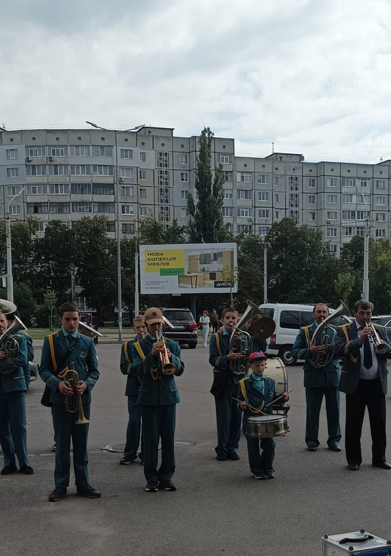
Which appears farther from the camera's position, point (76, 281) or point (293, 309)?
point (76, 281)

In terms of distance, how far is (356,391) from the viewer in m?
7.89

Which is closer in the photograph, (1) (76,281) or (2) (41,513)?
(2) (41,513)

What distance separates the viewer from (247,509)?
6.33 m

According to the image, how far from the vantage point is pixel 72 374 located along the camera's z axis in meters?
6.74

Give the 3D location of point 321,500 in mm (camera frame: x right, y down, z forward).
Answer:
(1284, 2272, 6572)

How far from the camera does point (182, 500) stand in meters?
6.64

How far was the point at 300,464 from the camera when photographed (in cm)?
820

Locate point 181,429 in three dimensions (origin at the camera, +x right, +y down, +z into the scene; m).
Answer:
(-0.23, 2.50, 10.71)

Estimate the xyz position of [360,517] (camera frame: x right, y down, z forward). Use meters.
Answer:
(1.53, 2.23, 5.99)

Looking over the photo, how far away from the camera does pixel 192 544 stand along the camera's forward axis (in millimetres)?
5374

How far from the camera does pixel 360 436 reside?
8.43 metres

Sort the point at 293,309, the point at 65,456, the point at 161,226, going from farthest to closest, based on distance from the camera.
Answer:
the point at 161,226 > the point at 293,309 > the point at 65,456

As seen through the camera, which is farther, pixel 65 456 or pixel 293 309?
pixel 293 309

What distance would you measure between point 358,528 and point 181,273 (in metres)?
45.9

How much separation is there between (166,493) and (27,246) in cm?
7451

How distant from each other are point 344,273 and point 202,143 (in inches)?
868

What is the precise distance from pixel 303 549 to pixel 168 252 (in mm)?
46203

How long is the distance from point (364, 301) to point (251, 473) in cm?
249

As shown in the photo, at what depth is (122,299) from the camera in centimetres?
6896

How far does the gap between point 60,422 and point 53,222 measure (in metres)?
74.1

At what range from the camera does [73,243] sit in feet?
255

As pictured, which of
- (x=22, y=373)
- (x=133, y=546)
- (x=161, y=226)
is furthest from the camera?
(x=161, y=226)
